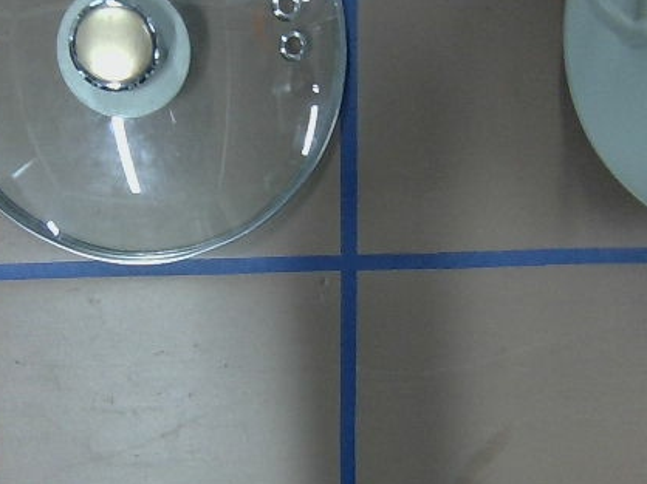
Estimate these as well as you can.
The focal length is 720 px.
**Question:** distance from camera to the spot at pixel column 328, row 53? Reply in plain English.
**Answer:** In this image, the depth of the spot at pixel column 328, row 53 is roughly 42.4 centimeters.

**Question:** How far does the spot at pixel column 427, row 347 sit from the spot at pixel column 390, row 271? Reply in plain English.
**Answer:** Straight-line distance, the spot at pixel column 390, row 271 to the spot at pixel column 427, row 347: 5.5 centimeters.

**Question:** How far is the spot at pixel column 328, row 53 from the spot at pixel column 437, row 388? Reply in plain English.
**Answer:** Between the spot at pixel column 328, row 53 and the spot at pixel column 437, row 388, the distance is 21.9 centimeters.

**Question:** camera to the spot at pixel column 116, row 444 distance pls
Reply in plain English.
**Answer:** The spot at pixel column 116, row 444 appears at a camera distance of 44.8 centimeters.

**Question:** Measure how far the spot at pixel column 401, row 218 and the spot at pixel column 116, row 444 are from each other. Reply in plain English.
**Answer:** Straight-line distance, the spot at pixel column 401, row 218 to the spot at pixel column 116, row 444: 23.1 centimeters.

